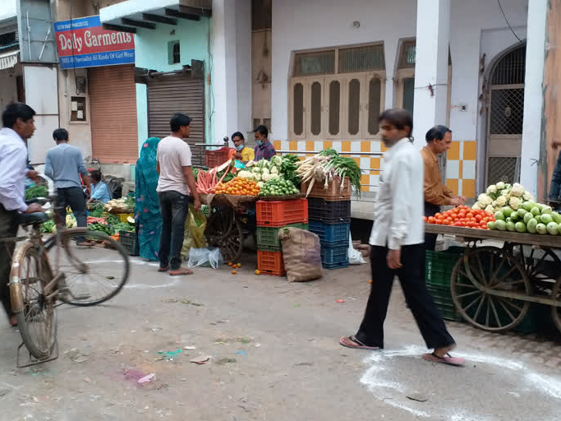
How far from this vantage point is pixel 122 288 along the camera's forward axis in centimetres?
642

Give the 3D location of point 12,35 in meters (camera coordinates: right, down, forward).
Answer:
(-9.81, -6.40, 20.75)

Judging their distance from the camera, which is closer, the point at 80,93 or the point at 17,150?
the point at 17,150

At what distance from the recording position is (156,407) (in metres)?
3.65

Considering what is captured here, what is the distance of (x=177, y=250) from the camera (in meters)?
7.35

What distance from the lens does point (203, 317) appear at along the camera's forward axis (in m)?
5.58

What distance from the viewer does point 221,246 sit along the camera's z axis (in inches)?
334

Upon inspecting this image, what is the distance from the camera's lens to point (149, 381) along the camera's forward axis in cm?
403

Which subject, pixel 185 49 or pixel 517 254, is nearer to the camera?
pixel 517 254

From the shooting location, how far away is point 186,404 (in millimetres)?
3694

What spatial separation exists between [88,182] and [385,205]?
6.84 m

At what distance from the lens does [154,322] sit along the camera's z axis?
17.7 ft

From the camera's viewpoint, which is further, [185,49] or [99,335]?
[185,49]

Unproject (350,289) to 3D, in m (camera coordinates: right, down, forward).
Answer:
(0.85, 0.96, 6.75)

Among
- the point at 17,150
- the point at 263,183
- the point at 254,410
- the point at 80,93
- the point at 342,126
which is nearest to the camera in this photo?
the point at 254,410

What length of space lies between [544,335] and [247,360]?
108 inches

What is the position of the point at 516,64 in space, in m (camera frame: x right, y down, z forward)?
(4.12, -2.55, 9.68)

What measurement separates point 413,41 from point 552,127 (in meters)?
4.23

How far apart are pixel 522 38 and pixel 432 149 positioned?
4.97 meters

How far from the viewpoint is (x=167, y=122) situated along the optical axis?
14654 millimetres

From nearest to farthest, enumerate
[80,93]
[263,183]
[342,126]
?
[263,183], [342,126], [80,93]

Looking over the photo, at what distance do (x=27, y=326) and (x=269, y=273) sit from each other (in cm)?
379

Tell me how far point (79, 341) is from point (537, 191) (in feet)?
20.3
